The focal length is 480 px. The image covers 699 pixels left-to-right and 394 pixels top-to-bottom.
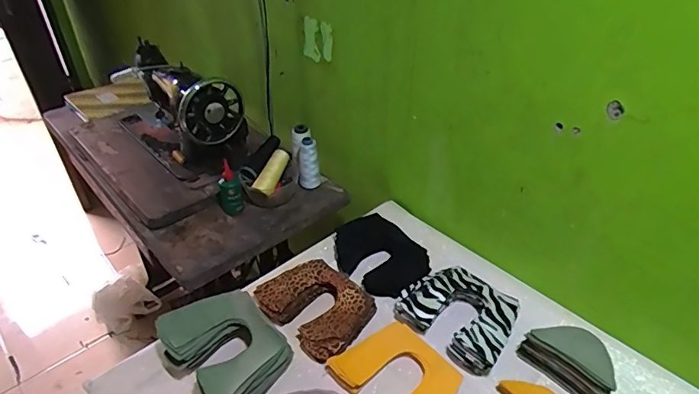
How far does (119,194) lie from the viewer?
1.030m

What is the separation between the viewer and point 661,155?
0.554m

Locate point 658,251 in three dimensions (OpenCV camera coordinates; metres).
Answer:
(0.401, 0.071, 0.620)

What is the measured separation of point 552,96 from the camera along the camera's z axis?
0.649m

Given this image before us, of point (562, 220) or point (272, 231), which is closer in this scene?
point (562, 220)

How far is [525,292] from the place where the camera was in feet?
2.589

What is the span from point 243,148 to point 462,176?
514 millimetres

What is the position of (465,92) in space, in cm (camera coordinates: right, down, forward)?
(18.5, -16.5, 75.8)

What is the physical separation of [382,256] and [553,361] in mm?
318

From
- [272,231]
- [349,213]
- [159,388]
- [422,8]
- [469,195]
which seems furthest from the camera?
[349,213]

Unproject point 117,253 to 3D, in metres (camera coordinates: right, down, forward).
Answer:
(-1.005, 0.247, 2.070)

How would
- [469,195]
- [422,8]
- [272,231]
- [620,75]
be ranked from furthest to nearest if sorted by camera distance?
[272,231]
[469,195]
[422,8]
[620,75]

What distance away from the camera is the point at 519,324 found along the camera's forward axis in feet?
2.382

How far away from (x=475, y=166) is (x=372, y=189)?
0.278 meters

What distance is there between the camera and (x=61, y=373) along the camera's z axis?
1.574 m

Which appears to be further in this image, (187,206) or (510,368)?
(187,206)

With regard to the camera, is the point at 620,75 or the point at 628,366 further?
the point at 628,366

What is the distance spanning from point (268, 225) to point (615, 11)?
0.684 meters

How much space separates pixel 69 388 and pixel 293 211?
43.36 inches

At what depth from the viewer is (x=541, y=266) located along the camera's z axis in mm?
793

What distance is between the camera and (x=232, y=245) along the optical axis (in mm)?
902

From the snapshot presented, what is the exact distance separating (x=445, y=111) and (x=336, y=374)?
0.452m

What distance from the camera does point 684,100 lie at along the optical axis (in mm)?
517
